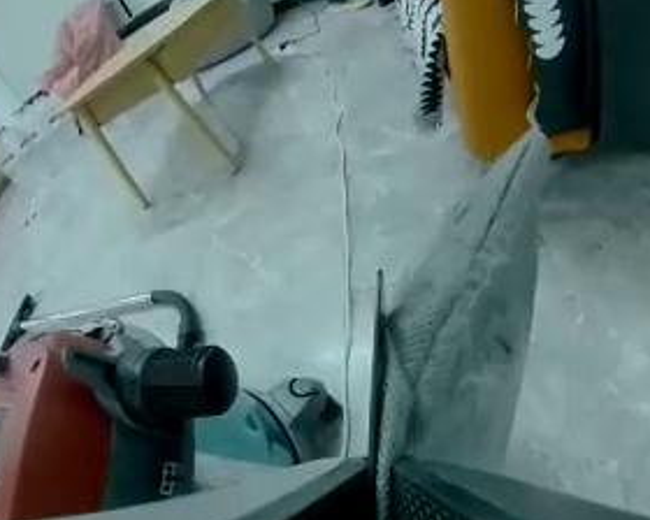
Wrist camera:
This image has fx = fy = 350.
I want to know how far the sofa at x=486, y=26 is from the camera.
1.2 ft
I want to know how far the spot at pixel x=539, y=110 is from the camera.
1.3 ft
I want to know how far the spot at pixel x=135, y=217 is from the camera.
4.3 ft
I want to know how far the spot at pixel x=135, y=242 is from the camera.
3.9 ft
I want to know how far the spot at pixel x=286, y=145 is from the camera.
3.7 ft
